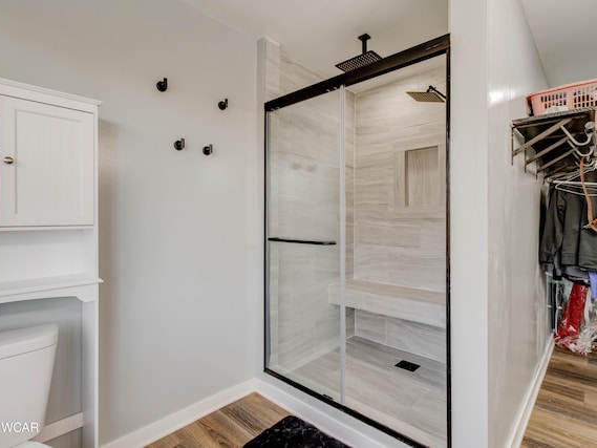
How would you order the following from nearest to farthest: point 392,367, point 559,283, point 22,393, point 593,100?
point 22,393, point 593,100, point 392,367, point 559,283

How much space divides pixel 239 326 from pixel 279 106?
160 centimetres

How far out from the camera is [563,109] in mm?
1675

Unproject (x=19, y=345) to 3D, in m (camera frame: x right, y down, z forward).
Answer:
(-1.08, 0.47, 1.25)

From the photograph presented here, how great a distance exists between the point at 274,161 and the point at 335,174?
47cm

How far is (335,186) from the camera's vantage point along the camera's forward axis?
2.28 m

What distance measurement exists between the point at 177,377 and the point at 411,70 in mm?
2311

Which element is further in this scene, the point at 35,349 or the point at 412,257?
the point at 412,257

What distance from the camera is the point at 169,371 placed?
6.44ft

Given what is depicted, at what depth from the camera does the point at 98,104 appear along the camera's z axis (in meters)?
1.47

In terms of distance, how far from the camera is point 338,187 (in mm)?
2246

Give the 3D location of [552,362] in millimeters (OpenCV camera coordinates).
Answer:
(2232, 1219, 2904)

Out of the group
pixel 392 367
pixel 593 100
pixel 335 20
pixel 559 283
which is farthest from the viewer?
pixel 559 283

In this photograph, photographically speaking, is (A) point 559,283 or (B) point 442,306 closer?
(B) point 442,306

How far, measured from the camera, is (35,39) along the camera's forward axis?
1479 millimetres

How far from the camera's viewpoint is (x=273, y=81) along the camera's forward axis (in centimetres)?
244

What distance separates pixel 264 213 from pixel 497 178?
4.86ft

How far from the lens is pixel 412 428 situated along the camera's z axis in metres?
1.80

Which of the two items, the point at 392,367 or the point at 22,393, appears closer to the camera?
the point at 22,393

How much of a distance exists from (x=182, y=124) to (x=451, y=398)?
2.05m

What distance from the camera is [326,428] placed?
2012 mm

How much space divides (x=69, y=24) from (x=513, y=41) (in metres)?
2.27

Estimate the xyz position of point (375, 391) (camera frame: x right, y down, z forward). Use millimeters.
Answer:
(535, 1177, 2297)
